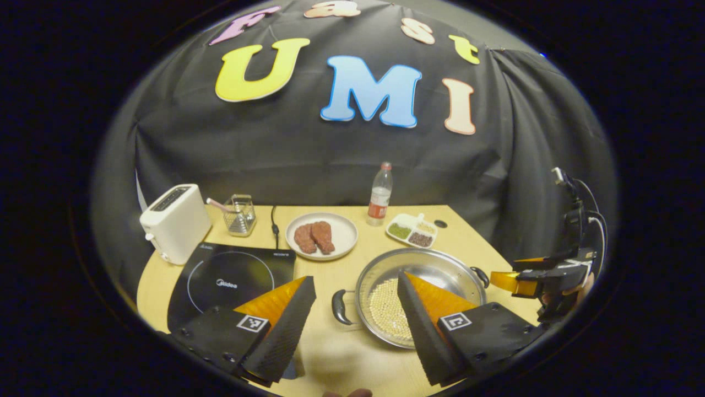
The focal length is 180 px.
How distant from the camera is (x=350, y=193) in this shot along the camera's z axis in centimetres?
67.3

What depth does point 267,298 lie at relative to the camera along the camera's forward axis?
95 mm

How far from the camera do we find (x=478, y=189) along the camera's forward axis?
0.748 metres

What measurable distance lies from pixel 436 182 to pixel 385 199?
0.314 m

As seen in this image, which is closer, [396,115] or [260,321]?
[260,321]

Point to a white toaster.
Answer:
(175,221)

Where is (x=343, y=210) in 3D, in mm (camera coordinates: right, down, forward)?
(-31, 42, 669)

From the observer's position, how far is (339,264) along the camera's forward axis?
0.425m

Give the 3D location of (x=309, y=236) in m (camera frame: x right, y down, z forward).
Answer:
(-0.124, 0.119, 0.497)

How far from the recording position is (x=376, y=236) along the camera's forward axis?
0.543m

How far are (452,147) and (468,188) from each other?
0.902 feet

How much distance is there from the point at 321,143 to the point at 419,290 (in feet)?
1.831

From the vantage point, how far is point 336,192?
2.168 feet

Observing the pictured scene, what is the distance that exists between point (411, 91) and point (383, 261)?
0.642m

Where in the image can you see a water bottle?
[380, 194]

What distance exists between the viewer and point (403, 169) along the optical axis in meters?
0.646

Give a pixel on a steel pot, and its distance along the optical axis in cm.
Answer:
(430, 269), 36.9 cm

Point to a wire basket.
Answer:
(240, 215)

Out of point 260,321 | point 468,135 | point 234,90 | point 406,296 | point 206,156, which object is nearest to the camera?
point 260,321

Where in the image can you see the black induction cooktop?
(232, 275)

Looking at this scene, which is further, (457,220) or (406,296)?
(457,220)

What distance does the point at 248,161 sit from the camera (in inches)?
20.94
